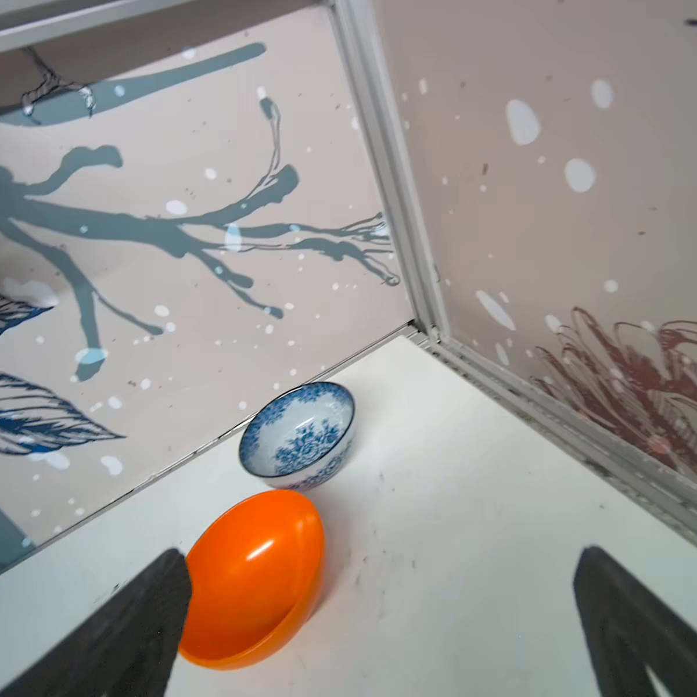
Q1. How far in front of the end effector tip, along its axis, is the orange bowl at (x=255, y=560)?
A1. 139 millimeters

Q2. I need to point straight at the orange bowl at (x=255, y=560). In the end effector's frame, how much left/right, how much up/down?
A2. left by 101 millimeters; down by 189 millimeters

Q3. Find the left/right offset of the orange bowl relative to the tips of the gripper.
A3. left by 101 millimeters

